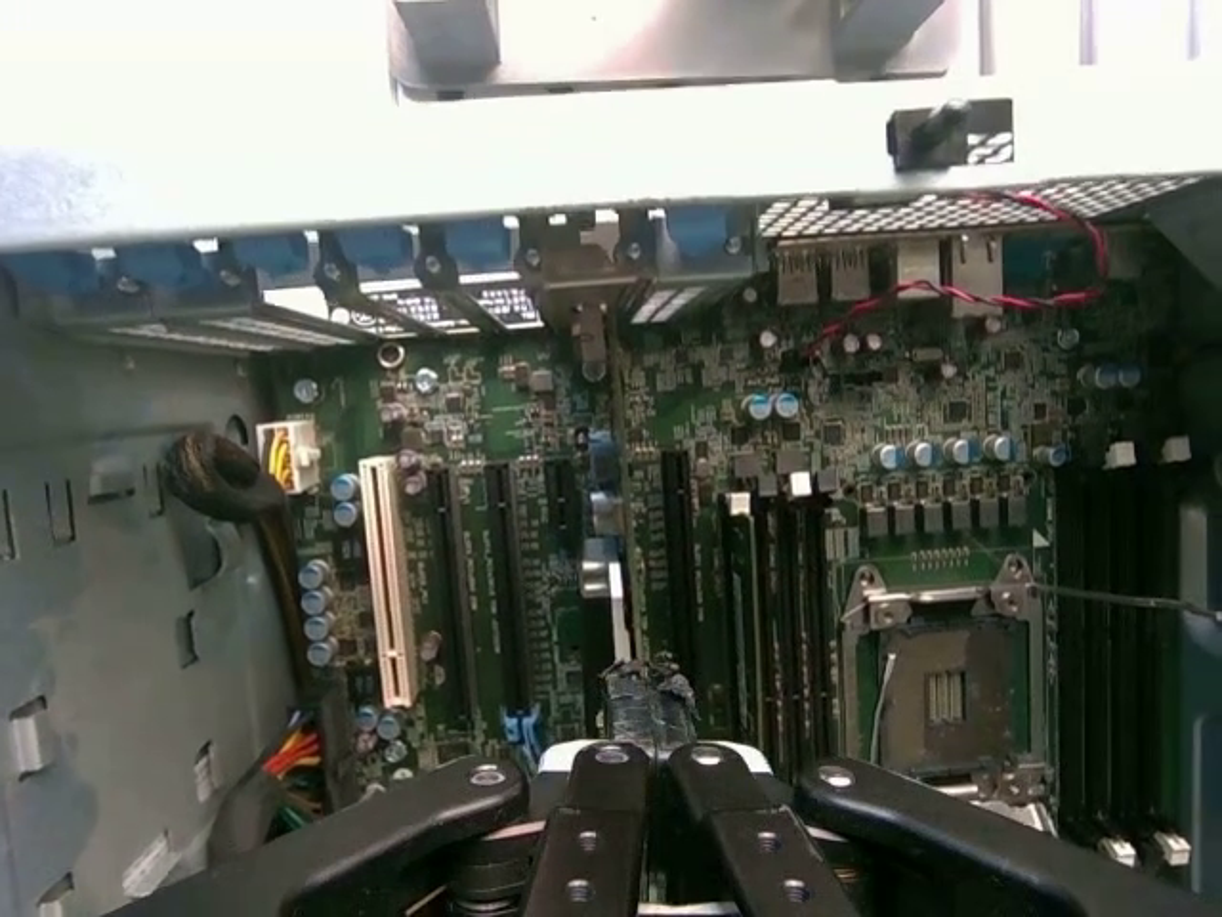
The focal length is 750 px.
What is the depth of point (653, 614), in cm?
27.1
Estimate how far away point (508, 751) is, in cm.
27.3
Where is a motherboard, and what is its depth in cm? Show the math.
Position in the image: (787, 505)
Edges: (301, 562), (1089, 518)
Apparent span = sqrt((1089 - 301)^2 + (562 - 518)^2) = 789 px
True span ≈ 28.5 cm
Distance = focal length * true span / apparent span = 750 * 28.5 / 789 = 27.1 cm
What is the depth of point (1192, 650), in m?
0.28
